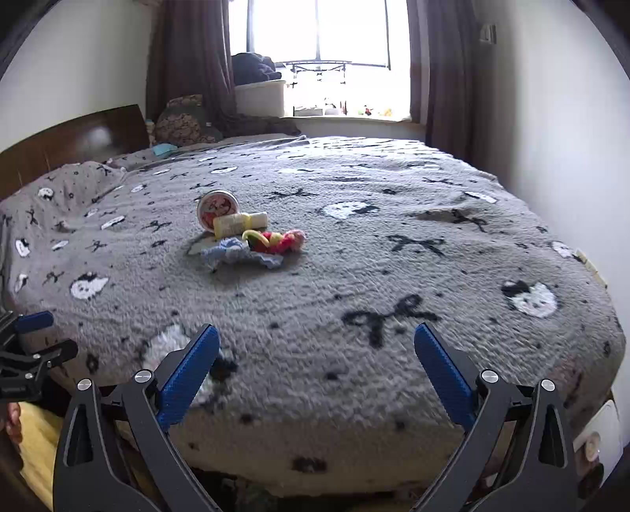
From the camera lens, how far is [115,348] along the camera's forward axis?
0.573 ft

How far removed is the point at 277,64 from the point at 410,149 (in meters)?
1.826

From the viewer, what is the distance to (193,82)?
4.277 ft

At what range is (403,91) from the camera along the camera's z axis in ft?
5.030

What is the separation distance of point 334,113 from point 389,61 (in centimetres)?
87.6

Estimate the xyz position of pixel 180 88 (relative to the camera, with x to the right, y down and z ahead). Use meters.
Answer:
(-1.034, -1.328, 1.324)

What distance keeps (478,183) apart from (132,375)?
0.802 metres

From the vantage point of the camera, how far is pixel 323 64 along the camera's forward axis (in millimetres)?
1470

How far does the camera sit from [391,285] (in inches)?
9.30

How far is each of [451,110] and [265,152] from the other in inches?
52.27

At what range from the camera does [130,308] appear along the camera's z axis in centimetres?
21.7

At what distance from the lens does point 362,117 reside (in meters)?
1.530

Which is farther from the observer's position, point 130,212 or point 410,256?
point 130,212

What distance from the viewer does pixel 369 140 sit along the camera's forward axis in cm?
118.8

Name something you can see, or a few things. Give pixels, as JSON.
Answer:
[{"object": "white wall", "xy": [551, 118]}]

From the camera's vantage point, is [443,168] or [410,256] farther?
[443,168]

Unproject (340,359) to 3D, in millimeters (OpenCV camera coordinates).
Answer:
(20, 76, 172)

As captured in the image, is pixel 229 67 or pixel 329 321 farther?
pixel 229 67
